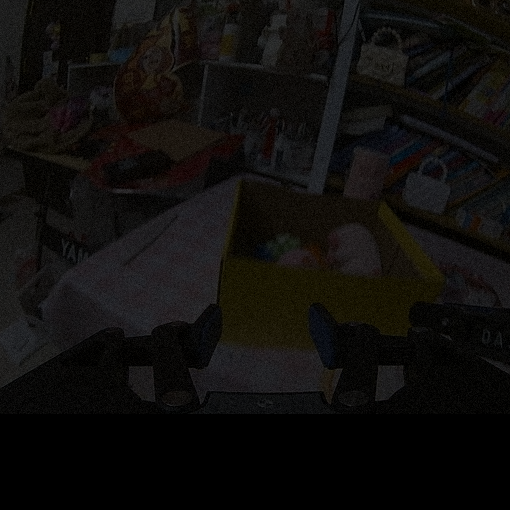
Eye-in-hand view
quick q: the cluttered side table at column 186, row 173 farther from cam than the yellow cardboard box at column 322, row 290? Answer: Yes
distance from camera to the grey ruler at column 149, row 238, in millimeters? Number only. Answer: 483
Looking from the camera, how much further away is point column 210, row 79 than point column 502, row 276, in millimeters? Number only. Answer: 369
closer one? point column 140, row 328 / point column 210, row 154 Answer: point column 140, row 328
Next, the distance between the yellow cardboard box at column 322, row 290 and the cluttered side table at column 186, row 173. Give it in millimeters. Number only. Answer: 504
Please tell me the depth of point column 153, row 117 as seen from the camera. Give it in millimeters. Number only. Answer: 946
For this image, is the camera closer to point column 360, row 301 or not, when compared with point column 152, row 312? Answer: Yes
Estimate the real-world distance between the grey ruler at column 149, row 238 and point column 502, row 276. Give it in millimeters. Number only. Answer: 807
